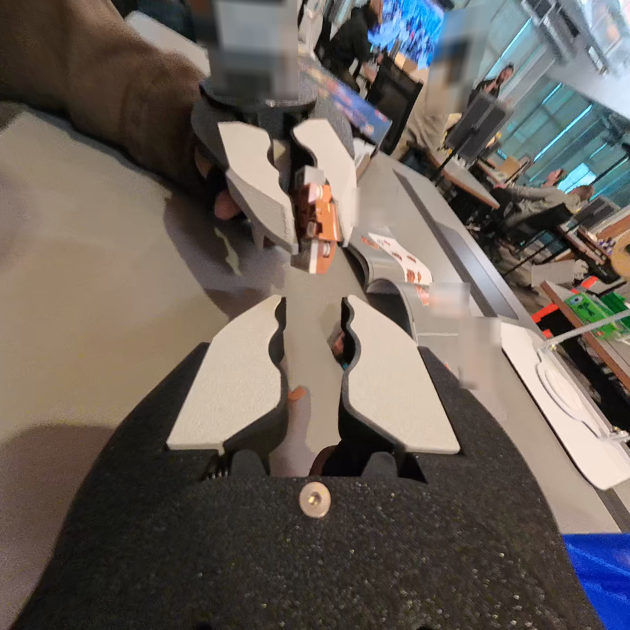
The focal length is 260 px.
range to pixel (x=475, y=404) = 74mm.
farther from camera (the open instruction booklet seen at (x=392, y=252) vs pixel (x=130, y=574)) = The open instruction booklet seen at (x=392, y=252).
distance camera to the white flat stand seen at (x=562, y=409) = 353mm.
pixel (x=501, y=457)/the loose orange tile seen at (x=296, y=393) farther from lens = The loose orange tile seen at (x=296, y=393).
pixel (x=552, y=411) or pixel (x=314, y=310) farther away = Pixel (x=552, y=411).
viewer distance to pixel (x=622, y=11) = 3495mm.
